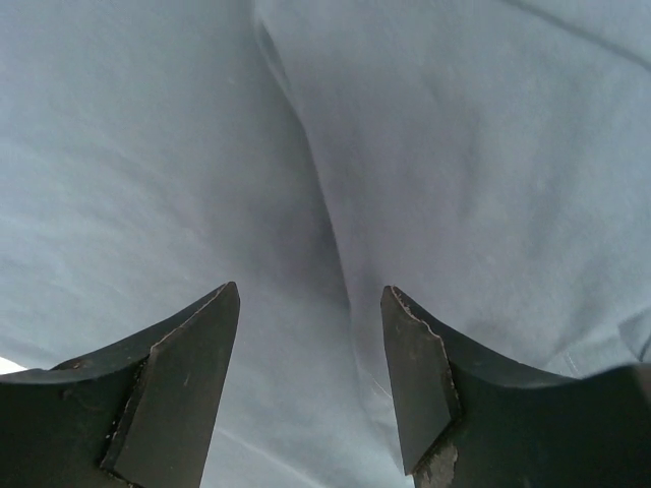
The lateral offset of the cloth @ (451,151) from the gripper fingertips is 5.6 centimetres right.
The axial distance from the jaws to the cloth @ (451,151) is 5.0 centimetres.
